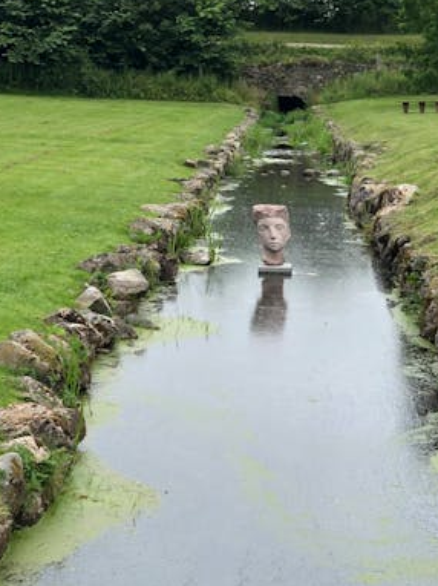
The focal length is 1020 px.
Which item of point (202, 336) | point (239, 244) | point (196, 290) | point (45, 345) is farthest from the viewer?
point (239, 244)

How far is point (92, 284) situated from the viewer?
13299 mm

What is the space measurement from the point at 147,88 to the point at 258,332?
3901cm

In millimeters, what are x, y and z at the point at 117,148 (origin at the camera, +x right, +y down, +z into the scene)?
(-2757, -3915, 27605)

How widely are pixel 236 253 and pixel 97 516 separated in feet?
33.9

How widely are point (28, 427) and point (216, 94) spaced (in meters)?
43.9

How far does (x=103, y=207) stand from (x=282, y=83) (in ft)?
129

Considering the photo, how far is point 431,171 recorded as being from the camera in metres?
22.6

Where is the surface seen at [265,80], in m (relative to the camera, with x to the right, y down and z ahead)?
(2.56, -11.63, 55.51)

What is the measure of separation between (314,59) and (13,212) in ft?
138

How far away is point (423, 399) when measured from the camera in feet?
34.9

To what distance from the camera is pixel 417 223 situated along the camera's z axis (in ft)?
58.2

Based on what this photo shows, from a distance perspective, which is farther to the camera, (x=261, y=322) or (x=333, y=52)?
(x=333, y=52)

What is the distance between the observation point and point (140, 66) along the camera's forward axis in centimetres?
5239

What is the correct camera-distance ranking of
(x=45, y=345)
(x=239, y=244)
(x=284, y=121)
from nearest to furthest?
(x=45, y=345) < (x=239, y=244) < (x=284, y=121)

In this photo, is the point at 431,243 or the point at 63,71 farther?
the point at 63,71

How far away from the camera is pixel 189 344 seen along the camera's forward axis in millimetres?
12411

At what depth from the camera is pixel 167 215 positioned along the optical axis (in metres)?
18.5

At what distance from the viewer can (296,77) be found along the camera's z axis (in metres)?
56.0

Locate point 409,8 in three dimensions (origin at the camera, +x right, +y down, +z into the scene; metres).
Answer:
(7.99, -11.89, 42.04)

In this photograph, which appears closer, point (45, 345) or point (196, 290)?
point (45, 345)

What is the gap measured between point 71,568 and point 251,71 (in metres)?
50.8

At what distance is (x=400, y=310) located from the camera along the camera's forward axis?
47.0 ft
